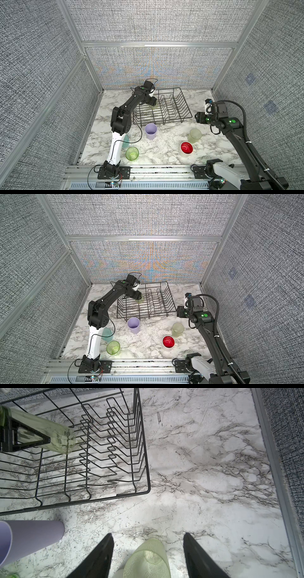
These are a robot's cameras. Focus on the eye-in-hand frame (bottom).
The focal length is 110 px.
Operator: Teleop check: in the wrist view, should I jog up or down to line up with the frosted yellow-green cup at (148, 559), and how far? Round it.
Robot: down by 10 cm
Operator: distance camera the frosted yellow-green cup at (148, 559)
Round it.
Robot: about 18 cm
